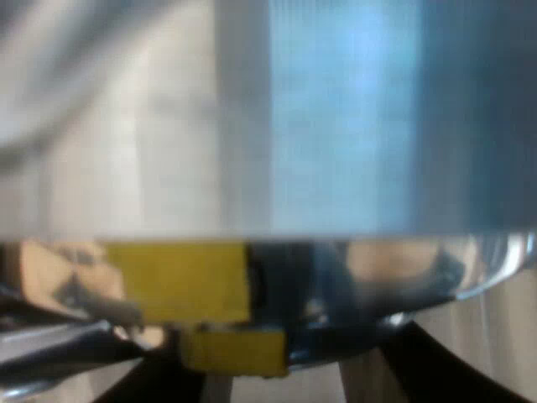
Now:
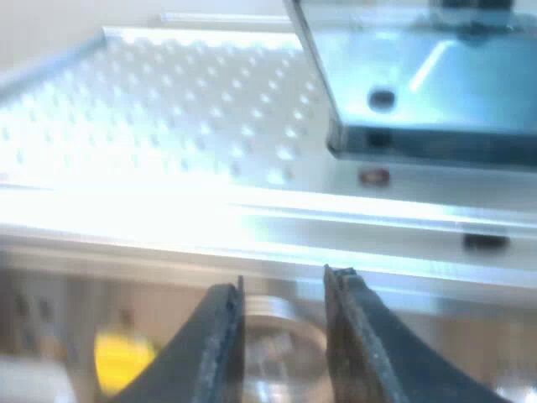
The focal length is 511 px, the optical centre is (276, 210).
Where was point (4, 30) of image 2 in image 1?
out of view
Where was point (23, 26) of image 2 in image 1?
out of view
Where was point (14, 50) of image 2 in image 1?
out of view
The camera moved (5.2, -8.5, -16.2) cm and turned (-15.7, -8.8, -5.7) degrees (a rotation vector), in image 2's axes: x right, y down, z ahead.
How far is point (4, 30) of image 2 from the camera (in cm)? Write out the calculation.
Same point in image 1: out of view, so can't triangulate
Depth by eye ~ 76.7 cm
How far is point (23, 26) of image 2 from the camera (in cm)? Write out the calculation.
Same point in image 1: out of view, so can't triangulate
Depth by eye ~ 75.9 cm
